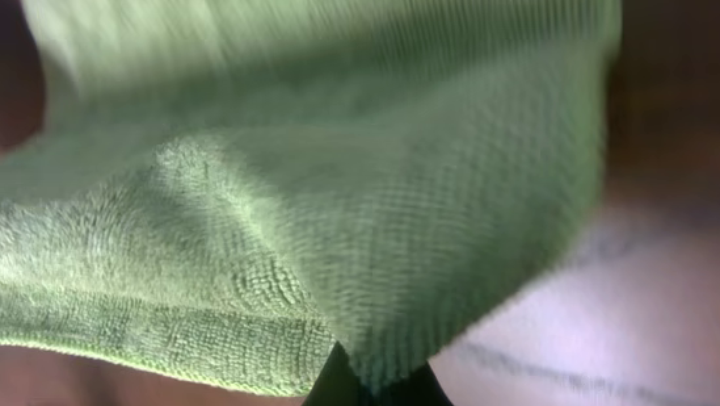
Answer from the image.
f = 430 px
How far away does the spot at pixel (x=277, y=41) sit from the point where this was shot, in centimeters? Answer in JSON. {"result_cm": 15.4}
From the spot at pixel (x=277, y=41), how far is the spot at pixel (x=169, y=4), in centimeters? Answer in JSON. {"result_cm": 6.0}
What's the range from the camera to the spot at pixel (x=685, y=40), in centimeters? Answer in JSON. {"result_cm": 9.4}
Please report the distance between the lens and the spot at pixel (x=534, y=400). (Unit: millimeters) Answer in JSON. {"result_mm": 137}
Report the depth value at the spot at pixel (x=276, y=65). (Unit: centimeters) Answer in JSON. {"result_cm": 15.7}
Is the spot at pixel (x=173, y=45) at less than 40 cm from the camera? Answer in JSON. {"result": true}
